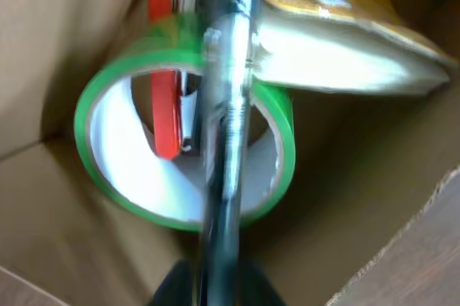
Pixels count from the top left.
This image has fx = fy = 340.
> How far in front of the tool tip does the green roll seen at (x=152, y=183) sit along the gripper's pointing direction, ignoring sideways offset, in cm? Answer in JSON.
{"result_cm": 7.4}
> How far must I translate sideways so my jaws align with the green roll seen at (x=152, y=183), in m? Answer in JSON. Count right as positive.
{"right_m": -0.034}
